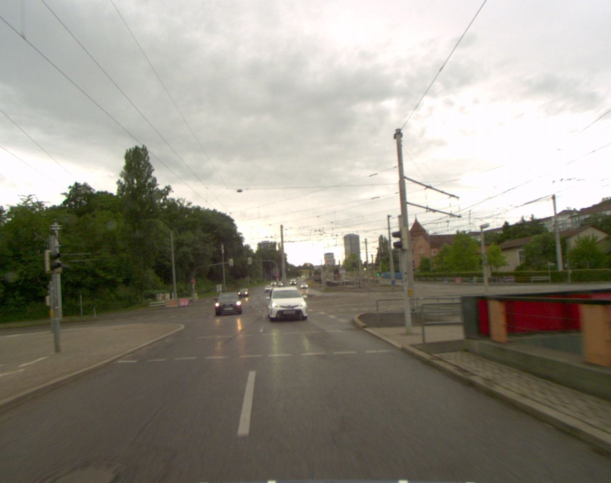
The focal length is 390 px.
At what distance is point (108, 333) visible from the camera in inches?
622

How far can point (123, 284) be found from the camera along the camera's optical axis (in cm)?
5662

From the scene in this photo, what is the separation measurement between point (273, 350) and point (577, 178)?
16.4m

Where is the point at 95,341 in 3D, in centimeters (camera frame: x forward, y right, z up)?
(1341, -781, -366)

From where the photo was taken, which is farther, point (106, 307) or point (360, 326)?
point (106, 307)

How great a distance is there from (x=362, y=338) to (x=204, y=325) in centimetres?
951

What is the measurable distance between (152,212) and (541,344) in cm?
5098

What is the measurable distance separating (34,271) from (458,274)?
63542 mm

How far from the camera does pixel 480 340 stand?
22.5 feet

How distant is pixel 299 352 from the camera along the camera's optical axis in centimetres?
888

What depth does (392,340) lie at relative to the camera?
32.1 ft

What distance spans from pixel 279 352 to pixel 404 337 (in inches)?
134

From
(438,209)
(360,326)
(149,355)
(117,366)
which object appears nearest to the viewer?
(117,366)

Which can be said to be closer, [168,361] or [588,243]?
[168,361]

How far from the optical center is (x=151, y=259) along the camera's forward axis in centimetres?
5049

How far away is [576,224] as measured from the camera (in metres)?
80.7

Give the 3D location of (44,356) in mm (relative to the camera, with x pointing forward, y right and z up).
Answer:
(10496, -7716, -3359)

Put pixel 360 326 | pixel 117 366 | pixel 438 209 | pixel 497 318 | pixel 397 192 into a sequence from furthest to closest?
pixel 438 209, pixel 397 192, pixel 360 326, pixel 117 366, pixel 497 318

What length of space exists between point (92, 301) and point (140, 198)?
14.0 metres

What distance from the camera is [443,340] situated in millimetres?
9452

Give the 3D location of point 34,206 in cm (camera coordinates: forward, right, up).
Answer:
(4518, -3299, 425)

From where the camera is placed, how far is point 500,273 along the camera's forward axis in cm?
5946

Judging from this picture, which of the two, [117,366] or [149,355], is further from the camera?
[149,355]
